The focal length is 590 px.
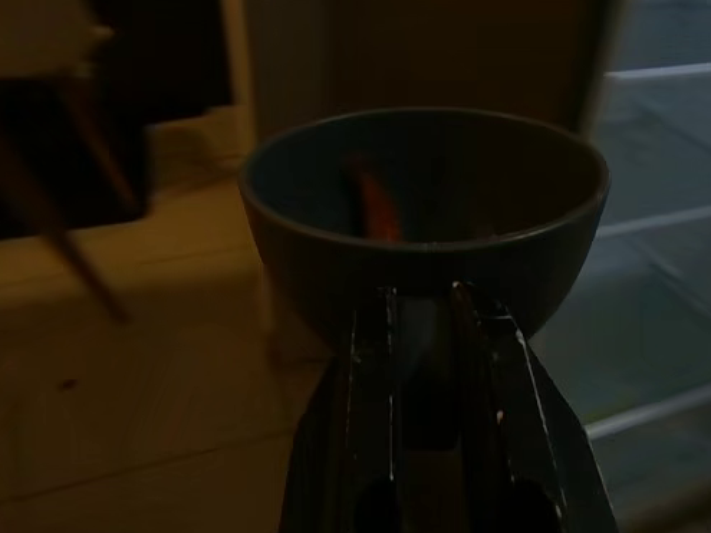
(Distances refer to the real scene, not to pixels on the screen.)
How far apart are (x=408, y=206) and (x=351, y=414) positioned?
0.402ft

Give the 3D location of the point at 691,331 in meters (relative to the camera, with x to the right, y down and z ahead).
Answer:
(0.489, 0.094, 0.822)

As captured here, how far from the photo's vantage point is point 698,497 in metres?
0.84

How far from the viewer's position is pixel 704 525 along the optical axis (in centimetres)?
84.0

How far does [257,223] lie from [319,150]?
5.5cm

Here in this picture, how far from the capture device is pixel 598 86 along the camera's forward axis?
31.1 centimetres

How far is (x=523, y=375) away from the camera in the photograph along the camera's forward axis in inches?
3.04

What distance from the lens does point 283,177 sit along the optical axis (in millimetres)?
166

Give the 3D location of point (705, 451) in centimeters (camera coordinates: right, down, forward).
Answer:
(50.6, 26.8, 82.1)

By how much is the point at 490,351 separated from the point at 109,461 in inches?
40.04

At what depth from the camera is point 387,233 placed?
17.3 centimetres

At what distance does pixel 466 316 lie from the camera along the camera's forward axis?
9.4cm

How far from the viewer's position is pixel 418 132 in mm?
180

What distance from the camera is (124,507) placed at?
35.71 inches

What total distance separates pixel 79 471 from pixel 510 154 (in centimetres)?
98.1

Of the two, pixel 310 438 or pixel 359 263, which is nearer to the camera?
pixel 310 438

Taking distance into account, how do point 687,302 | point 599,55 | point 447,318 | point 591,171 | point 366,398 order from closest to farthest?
point 366,398, point 447,318, point 591,171, point 599,55, point 687,302

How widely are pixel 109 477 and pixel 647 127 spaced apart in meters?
0.98

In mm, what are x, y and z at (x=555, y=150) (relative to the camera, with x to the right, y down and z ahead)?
(55, -32, 156)

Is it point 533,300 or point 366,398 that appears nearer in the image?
point 366,398

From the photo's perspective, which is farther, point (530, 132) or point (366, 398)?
point (530, 132)

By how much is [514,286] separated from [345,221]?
3.27 inches

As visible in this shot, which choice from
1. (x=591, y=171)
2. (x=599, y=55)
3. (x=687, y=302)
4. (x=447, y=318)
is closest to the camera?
(x=447, y=318)
